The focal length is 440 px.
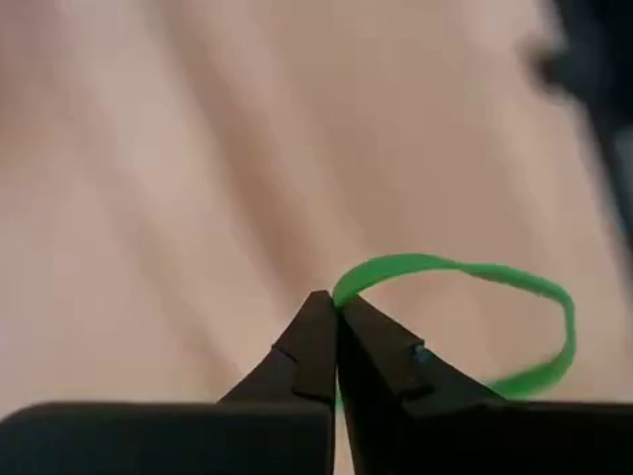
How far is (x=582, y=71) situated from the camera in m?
0.230

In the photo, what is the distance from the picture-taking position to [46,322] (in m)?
0.186

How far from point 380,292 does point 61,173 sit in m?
0.156

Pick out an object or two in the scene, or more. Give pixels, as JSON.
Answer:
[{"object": "green rubber band", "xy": [468, 317]}]

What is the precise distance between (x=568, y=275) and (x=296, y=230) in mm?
152

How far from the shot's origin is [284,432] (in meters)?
0.034

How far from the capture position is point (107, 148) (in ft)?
0.603

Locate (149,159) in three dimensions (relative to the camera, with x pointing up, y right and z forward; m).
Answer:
(0.034, -0.073, 0.188)

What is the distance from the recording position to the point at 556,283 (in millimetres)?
242

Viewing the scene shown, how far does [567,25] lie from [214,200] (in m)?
0.196

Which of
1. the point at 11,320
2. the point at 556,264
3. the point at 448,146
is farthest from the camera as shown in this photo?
the point at 556,264

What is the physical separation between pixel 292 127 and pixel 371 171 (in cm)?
4.3

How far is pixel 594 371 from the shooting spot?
25.4 cm

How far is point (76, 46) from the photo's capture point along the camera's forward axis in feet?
0.581

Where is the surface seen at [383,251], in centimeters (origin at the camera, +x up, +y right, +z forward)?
(-0.7, 3.2, 21.7)

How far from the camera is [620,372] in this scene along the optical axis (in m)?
0.258

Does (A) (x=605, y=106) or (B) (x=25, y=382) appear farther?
(A) (x=605, y=106)

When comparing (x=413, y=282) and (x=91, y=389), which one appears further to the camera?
(x=413, y=282)
